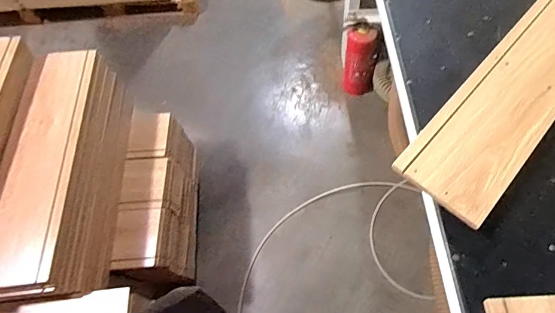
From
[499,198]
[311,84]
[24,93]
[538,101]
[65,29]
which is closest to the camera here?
[499,198]

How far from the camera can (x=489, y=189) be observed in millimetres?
616

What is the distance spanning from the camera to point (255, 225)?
1.597m

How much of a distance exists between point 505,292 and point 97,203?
98.6cm

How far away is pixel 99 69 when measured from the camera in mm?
1189

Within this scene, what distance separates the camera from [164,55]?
6.538 ft

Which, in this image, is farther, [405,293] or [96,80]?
[405,293]

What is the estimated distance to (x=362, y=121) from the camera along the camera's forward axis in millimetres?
1736

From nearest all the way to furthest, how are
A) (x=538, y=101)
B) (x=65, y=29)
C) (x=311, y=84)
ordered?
1. (x=538, y=101)
2. (x=311, y=84)
3. (x=65, y=29)

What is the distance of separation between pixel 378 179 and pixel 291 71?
0.706 meters

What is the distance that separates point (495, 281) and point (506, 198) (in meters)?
0.148

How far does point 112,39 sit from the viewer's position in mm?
2048

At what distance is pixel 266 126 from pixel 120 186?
29.70 inches

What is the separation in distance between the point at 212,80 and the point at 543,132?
1613 mm

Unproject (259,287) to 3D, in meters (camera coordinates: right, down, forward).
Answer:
(-0.062, 0.500, 1.484)

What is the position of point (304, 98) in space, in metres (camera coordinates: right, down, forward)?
(0.136, -0.282, 1.841)

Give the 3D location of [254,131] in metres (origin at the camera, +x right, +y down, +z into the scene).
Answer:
(-0.098, -0.119, 1.807)

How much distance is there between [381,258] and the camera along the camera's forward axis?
148.3 cm

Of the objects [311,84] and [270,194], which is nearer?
[270,194]

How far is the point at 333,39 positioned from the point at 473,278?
160.4 cm

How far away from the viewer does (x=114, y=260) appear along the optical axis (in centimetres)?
110.8

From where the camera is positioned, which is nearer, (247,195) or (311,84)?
(247,195)

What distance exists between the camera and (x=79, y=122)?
1071 mm
